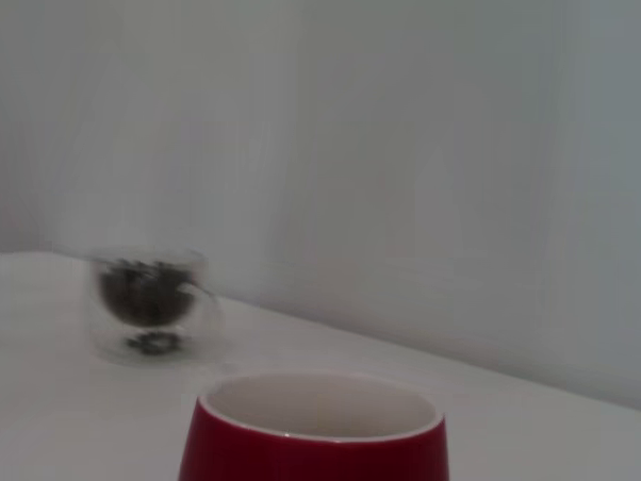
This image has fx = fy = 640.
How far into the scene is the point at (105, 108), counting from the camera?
29.3 in
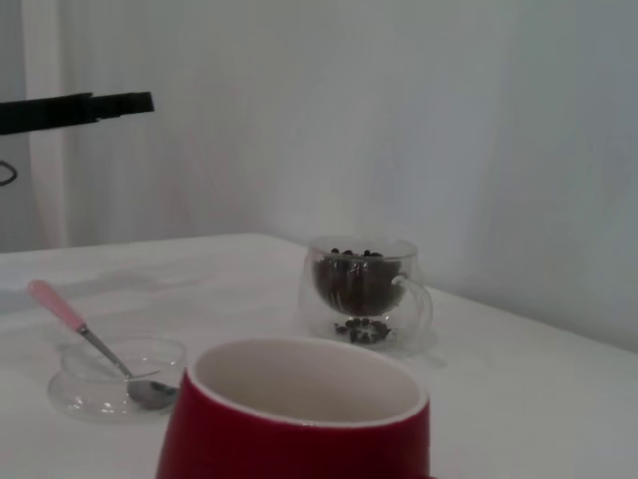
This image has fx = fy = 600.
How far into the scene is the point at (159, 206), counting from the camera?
42.0 in
